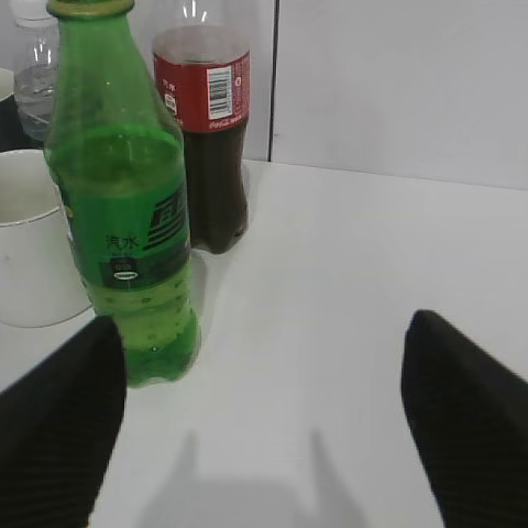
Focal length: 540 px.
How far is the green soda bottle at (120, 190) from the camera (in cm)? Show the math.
True span ≈ 4.9 cm
Edge pixels: (60, 196), (186, 185)
Apparent span = √((186 - 60)² + (196 - 185)²) = 126 px
Distance = focal length · true span / apparent span = 540 · 4.9 / 126 = 21.0 cm
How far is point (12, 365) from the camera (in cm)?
30.5
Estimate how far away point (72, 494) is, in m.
0.089
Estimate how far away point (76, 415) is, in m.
0.091
